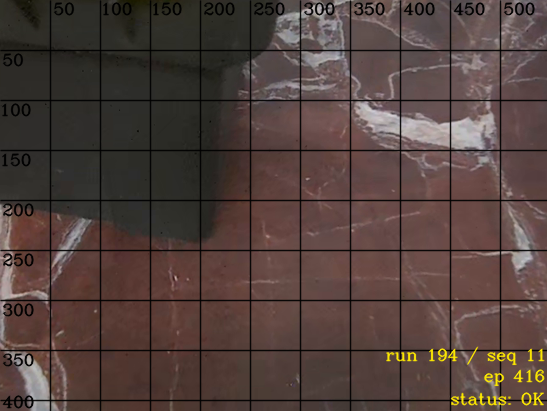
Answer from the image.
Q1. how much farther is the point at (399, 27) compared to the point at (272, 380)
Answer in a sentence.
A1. The extra depth of the point at (399, 27) over the point at (272, 380) is 13.6 centimetres.

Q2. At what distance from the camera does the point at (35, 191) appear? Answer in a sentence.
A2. In this image, the depth of the point at (35, 191) is roughly 22.1 centimetres.

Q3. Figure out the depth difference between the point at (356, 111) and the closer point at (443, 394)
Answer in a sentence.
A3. Behind the point at (443, 394), at a greater camera distance, sits the point at (356, 111), by 8.3 centimetres.

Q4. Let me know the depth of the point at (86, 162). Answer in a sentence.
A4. The estimated depth of the point at (86, 162) from the camera is 20.0 centimetres.

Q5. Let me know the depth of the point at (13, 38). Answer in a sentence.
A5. The point at (13, 38) has a depth from the camera of 14.4 centimetres.

